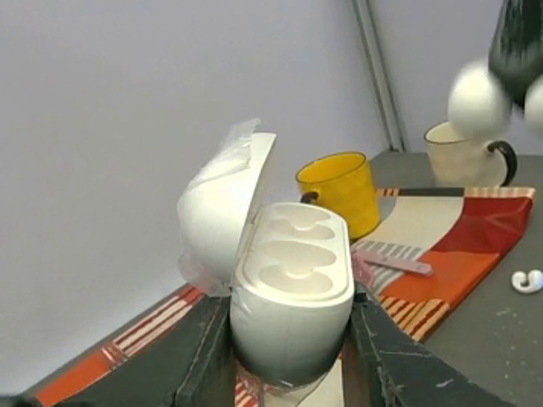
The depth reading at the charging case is 12 centimeters.
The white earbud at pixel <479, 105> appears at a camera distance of 13 centimeters.
